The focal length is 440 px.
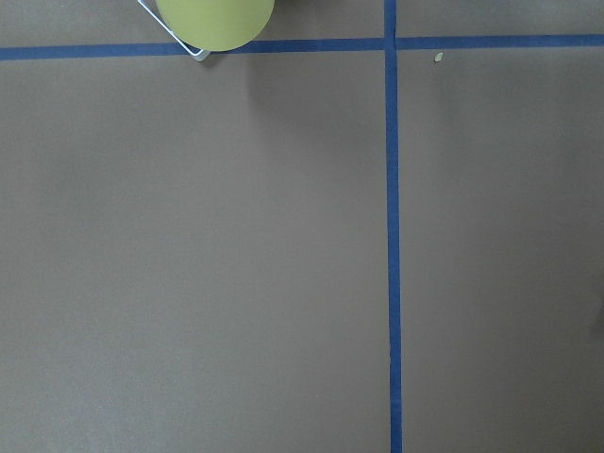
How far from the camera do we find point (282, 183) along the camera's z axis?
0.367m

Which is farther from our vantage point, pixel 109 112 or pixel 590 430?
pixel 590 430

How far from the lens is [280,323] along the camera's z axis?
375 millimetres

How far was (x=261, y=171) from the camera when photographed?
1.202ft

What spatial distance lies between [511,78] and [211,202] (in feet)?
0.884

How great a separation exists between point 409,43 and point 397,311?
0.735ft

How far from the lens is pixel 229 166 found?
1.200 ft

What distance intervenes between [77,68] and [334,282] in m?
0.276

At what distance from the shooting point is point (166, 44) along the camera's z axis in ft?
1.175

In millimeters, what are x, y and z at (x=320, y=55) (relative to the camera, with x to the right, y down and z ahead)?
(15, -143, 361)

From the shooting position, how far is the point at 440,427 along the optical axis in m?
0.383

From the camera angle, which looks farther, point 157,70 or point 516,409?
point 516,409

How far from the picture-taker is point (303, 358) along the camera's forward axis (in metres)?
0.378

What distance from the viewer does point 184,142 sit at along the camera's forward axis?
1.194 feet

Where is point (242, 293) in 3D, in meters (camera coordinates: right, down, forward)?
(-0.051, 0.054, 0.373)

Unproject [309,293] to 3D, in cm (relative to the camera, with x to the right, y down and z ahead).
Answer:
(0.6, 5.5, 37.4)

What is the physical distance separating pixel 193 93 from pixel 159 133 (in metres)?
0.043

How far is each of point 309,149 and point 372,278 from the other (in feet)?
0.399

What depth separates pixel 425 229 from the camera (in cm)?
37.2

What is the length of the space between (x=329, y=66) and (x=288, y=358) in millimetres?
248
